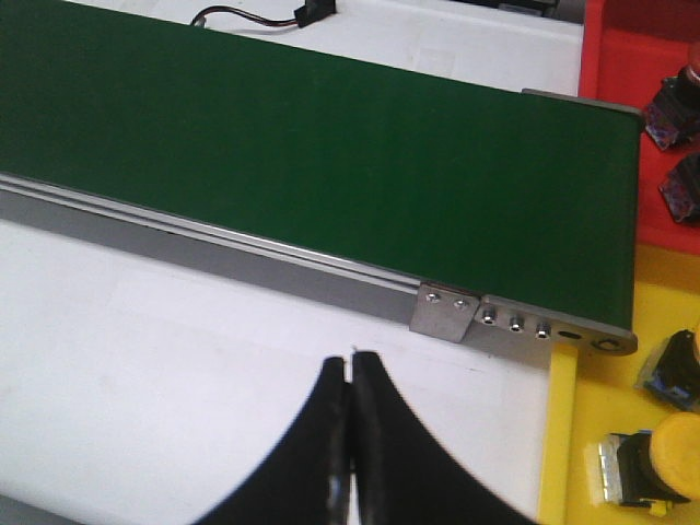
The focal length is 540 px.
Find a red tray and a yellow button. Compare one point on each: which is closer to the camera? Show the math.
Red tray: at (636, 38), depth ≈ 47.6 cm
Yellow button: at (674, 447), depth ≈ 24.2 cm
Compare the depths: 24.2 < 47.6
Closer: yellow button
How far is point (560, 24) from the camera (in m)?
0.484
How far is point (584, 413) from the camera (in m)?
0.323
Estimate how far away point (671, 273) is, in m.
0.356
